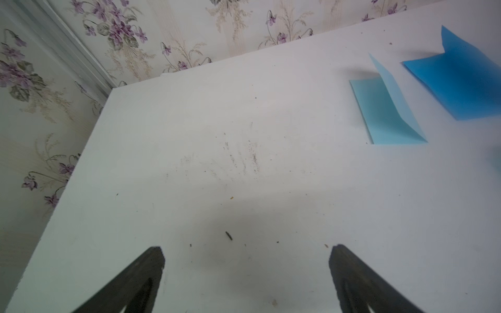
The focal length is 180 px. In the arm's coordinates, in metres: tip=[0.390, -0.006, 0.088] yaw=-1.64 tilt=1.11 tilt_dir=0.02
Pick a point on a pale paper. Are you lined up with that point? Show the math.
Pale paper: pixel (385, 113)
Where the gripper would land if lowered vertically: (265, 270)
Offset right in the image ≈ 0.167 m
Offset up in the image ≈ 0.158 m
Image right, in the arm's axes = (cos(yaw), sin(yaw)) = (cos(-1.64), sin(-1.64)) = (-0.069, -0.998)
Image up, in the arm's axes = (-sin(yaw), cos(yaw)) = (0.998, -0.069)
Move = offset right · image right + offset up · image up = 0.167 · (-0.069, -0.998) + 0.158 · (0.998, -0.069) = (0.146, -0.178) m
Target = tip + move = (0.390, -0.006) + (0.146, -0.178) = (0.536, -0.184) m
Length of the move = √(0.146² + (-0.178)²) = 0.230 m
Lined up (within 0.02 m)? 0.230 ≥ 0.02, so no
